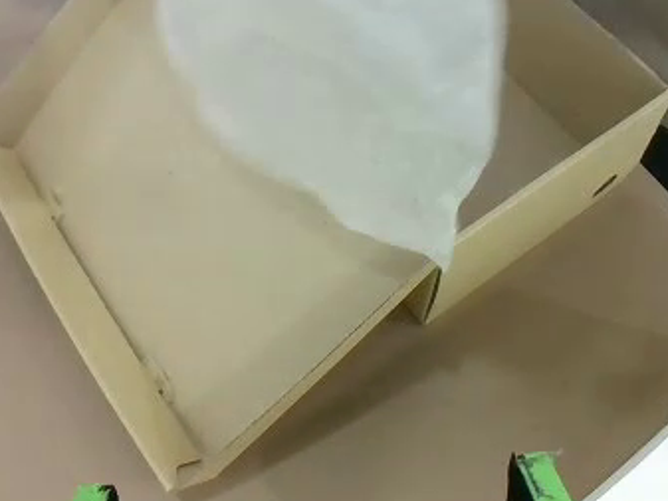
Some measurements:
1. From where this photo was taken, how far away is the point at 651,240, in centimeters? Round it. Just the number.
49
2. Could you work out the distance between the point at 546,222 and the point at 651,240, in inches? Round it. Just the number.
4
